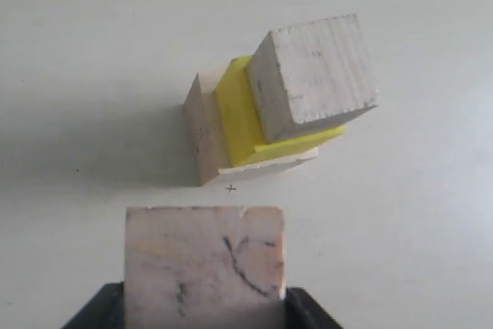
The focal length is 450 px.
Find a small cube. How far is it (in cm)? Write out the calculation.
Location: (309, 68)
Opposite edges: (253, 91), (370, 62)
Apparent span = √((370 − 253)² + (91 − 62)²) = 121 px
Physical span ≈ 6.4 cm
Distance = focal length × physical span ÷ apparent span = 450 × 6.4 ÷ 121 = 23.8 cm
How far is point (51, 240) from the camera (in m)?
0.379
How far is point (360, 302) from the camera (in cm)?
42.5
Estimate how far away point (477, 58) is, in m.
0.471
